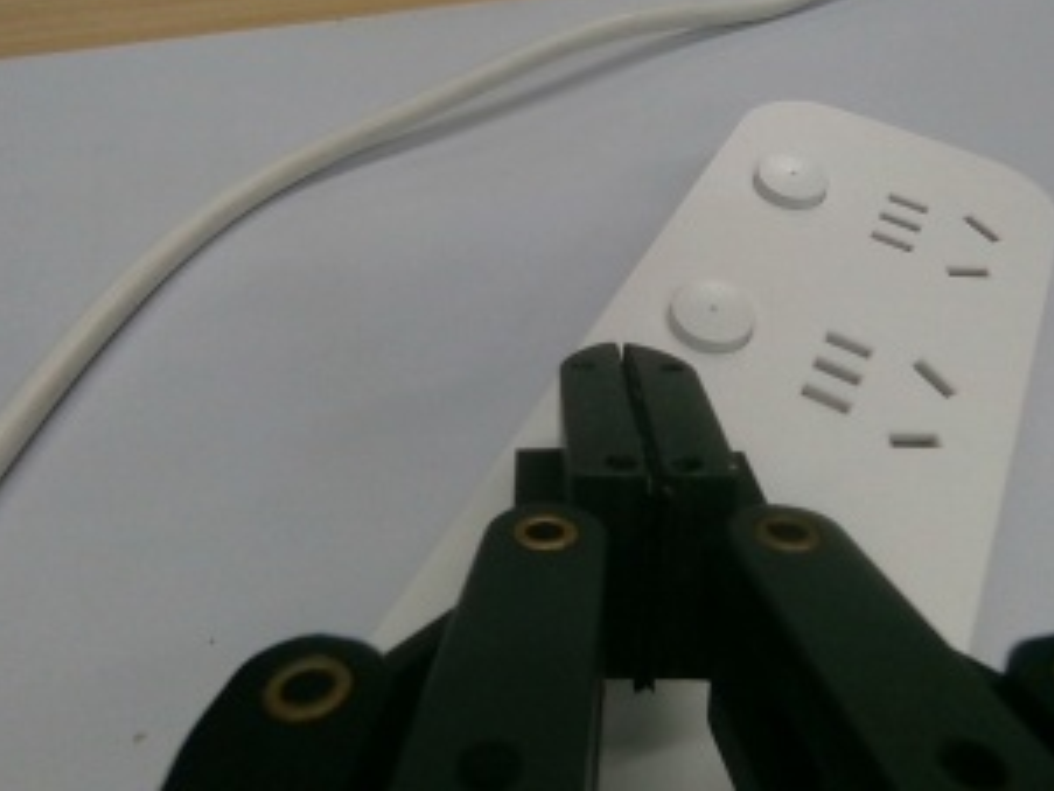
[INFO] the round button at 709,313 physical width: 14 millimeters
